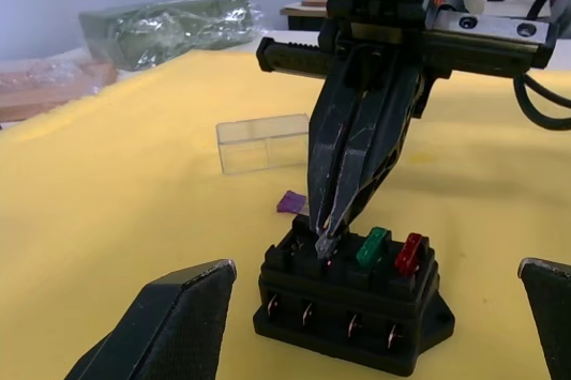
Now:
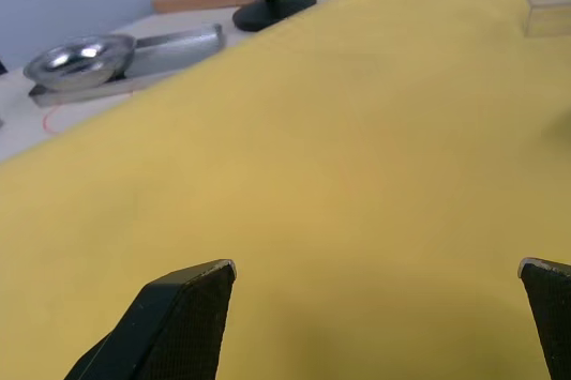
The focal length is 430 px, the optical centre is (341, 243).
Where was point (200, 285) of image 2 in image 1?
on the gripper
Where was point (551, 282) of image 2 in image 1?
on the gripper
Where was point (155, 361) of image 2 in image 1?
on the gripper
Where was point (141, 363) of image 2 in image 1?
on the gripper
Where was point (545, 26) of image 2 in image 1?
[243, 161]
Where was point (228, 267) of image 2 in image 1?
on the gripper
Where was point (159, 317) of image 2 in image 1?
on the gripper
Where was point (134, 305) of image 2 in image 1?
on the gripper
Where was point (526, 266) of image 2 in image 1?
on the gripper
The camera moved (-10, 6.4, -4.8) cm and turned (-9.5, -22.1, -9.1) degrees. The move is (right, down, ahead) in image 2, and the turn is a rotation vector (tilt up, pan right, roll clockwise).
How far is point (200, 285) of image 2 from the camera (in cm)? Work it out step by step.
Same point in image 1: it moves with the camera, so can't triangulate
Depth ≈ 8.1 cm
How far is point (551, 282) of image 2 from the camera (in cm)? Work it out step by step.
Same point in image 1: it moves with the camera, so can't triangulate
Depth ≈ 9.0 cm
